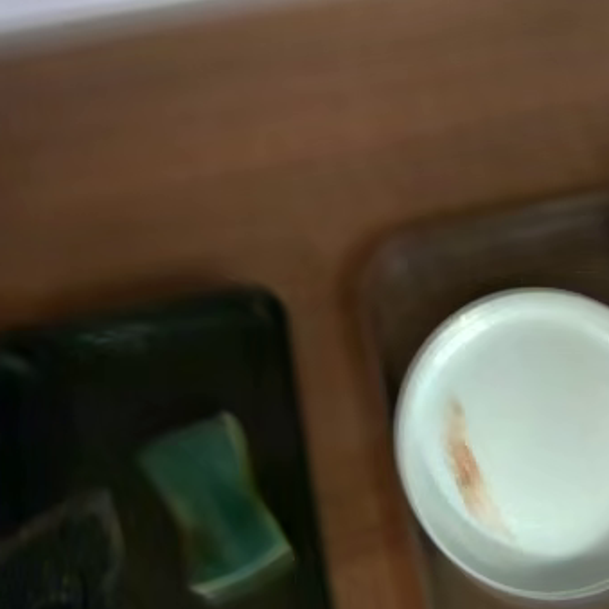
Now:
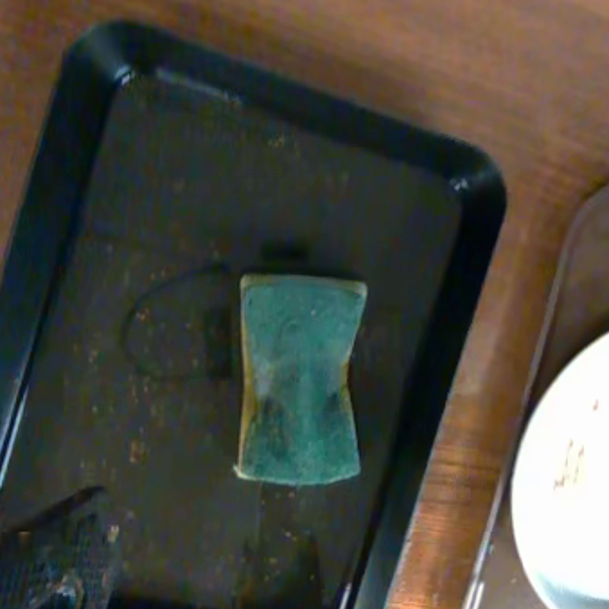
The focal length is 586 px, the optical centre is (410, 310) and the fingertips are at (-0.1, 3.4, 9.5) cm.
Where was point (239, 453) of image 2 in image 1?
[186, 574]
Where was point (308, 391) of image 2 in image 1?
[213, 506]
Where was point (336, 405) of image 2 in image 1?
[247, 504]
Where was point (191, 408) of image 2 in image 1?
[141, 560]
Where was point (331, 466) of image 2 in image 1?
[257, 553]
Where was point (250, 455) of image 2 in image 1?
[194, 572]
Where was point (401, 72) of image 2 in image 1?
[201, 263]
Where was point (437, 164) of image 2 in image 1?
[238, 307]
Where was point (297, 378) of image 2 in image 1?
[201, 501]
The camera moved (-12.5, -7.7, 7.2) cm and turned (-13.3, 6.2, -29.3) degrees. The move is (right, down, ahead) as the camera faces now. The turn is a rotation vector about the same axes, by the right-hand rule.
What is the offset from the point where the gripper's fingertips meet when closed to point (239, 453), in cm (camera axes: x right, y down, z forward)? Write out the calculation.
In image 1: (186, 574)
Lens distortion: small
Corrected for the turn = (186, 574) rotated by (13.3, -6.2, 29.3) degrees = (56, 283)
Shift in x = 56 - 239 = -183 px
Pixels from centre = 56 - 410 = -354 px
Depth = (focal length * move right - pixels from centre * move ahead) / shift = (586 * (-12.5) - (-354) * 7.2) / (-183) = (-7325 - (-2548.8)) / (-183) = -4776.2 / (-183) = 26.1 cm
Right of the camera = (x - centre x) * depth / focal length = (239 - 410) * 26.1 / 586 = -7.6 cm
Down from the camera = (y - centre y) * depth / focal length = (453 - 310) * 26.1 / 586 = 6.4 cm
From the fingertips = (right, down, depth) - fingertips = (-7.6, 6.4, 26.1) - (-0.1, 3.4, 9.5) = (-7.5, 3.0, 16.6) cm
Between the fingers? no
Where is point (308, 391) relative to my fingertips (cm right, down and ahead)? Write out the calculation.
In image 1: (213, 506)
Lens distortion: small
Corrected for the turn = (213, 506) rotated by (13.3, -6.2, 29.3) degrees = (109, 237)
Shift in x = 109 - 308 = -199 px
Pixels from centre = 109 - 410 = -301 px
Depth = (focal length * move right - pixels from centre * move ahead) / shift = (586 * (-12.5) - (-301) * 7.2) / (-199) = (-7325 - (-2167.2)) / (-199) = -5157.8 / (-199) = 25.9 cm
Right of the camera = (x - centre x) * depth / focal length = (308 - 410) * 25.9 / 586 = -4.5 cm
Down from the camera = (y - centre y) * depth / focal length = (391 - 310) * 25.9 / 586 = 3.6 cm
From the fingertips = (right, down, depth) - fingertips = (-4.5, 3.6, 25.9) - (-0.1, 3.4, 9.5) = (-4.4, 0.2, 16.4) cm
Between the fingers? no
